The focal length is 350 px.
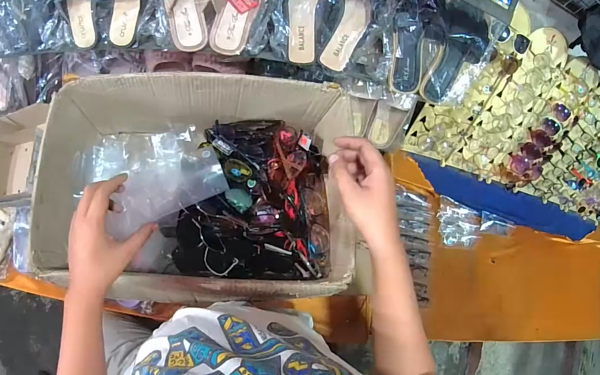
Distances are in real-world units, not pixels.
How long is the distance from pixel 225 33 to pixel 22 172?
1.904 ft

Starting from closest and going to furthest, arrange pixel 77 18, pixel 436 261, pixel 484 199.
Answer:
pixel 77 18
pixel 436 261
pixel 484 199

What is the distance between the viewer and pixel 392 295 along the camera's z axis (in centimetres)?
41.7

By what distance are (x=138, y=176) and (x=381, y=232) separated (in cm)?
49.0

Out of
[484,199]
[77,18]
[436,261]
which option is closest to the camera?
[77,18]

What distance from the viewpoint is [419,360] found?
1.327ft

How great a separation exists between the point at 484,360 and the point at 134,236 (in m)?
1.801

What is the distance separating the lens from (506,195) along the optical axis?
1016 mm

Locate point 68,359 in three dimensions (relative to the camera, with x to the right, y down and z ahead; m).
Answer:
(-0.284, 0.208, 0.316)

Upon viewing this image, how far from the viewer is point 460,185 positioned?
101.0 centimetres

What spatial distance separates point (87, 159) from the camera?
2.029 ft

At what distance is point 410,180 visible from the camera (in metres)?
0.961

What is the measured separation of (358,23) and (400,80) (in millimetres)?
132

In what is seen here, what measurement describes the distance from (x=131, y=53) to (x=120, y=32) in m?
0.174

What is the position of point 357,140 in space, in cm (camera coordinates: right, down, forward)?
(8.0, -6.5, 47.0)

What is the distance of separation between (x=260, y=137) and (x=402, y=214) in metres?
0.461

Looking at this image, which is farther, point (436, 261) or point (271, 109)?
point (436, 261)

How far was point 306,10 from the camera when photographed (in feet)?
1.650

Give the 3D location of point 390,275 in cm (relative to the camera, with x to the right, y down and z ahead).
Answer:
(11.9, 10.7, 42.1)

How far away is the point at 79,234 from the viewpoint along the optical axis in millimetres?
360

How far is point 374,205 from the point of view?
1.403ft
